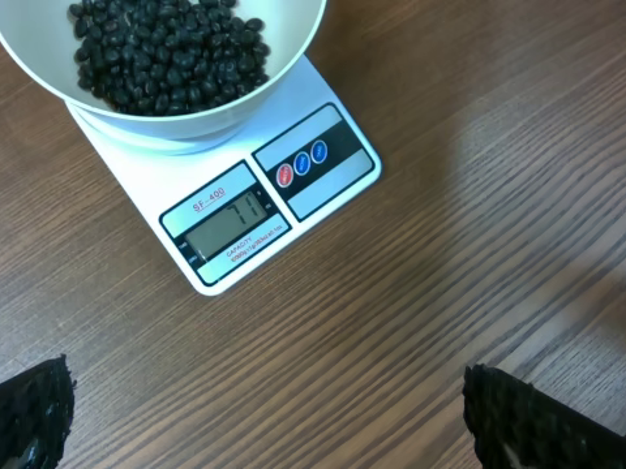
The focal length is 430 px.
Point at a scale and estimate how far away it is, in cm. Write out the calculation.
Position in the image: (230, 199)
Opposite edges: (137, 205), (320, 76)
Apparent span = √((320 − 137)² + (205 − 76)²) = 224 px
True span ≈ 14.9 cm
Depth = focal length × true span ÷ apparent span = 430 × 14.9 ÷ 224 = 28.6 cm
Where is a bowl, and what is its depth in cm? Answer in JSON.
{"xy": [30, 21], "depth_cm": 21.8}
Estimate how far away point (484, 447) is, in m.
0.093
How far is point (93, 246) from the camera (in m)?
0.280
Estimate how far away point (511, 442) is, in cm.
8.2
